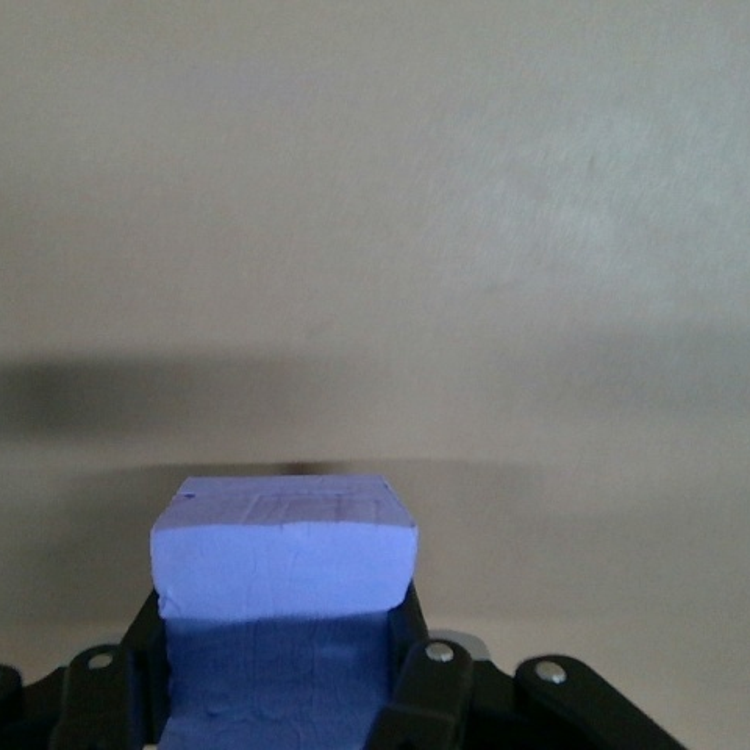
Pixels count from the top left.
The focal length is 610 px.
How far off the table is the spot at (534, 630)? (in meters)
0.000 m.
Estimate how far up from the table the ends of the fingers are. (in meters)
0.069 m.
